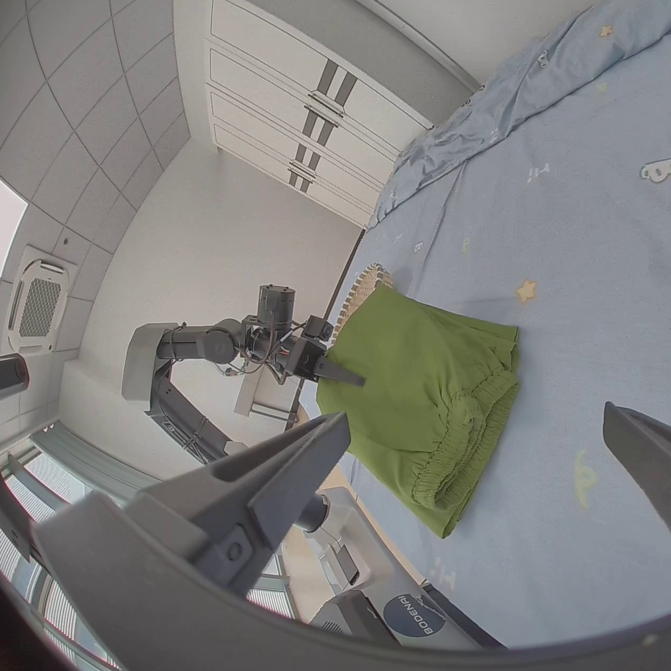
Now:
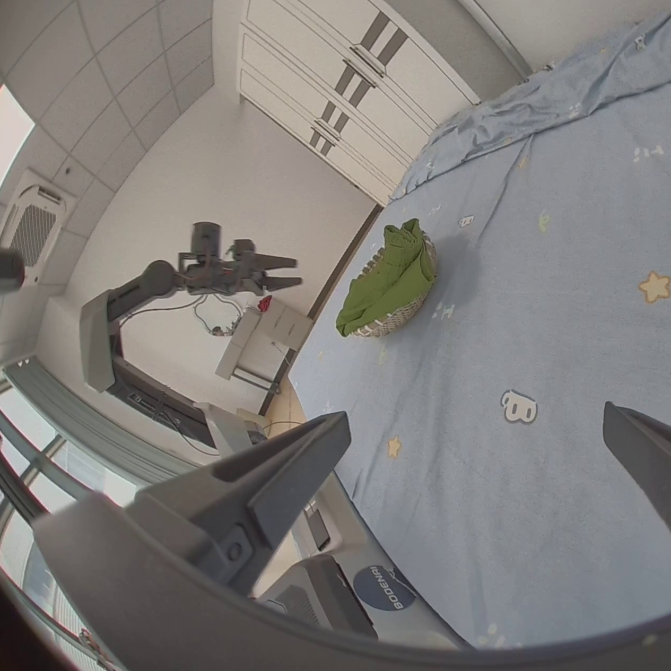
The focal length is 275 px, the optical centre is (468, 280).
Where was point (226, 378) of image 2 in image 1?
[245, 414]
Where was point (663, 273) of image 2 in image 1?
[533, 279]
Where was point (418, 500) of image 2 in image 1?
hidden
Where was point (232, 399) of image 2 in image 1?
[254, 434]
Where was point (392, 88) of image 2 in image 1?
[353, 125]
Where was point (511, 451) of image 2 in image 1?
hidden
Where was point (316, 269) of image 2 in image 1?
[315, 299]
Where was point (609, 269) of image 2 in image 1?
[500, 280]
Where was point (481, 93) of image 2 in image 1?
[433, 118]
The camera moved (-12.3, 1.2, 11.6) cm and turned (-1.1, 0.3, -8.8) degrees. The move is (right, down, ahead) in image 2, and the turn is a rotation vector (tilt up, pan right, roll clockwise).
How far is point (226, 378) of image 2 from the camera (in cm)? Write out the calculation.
Match in image 1: (245, 414)
Lens distortion: too large to triangulate
Depth ≈ 227.7 cm
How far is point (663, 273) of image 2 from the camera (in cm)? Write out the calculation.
Match in image 1: (533, 279)
Lens distortion: too large to triangulate
Depth ≈ 25.9 cm
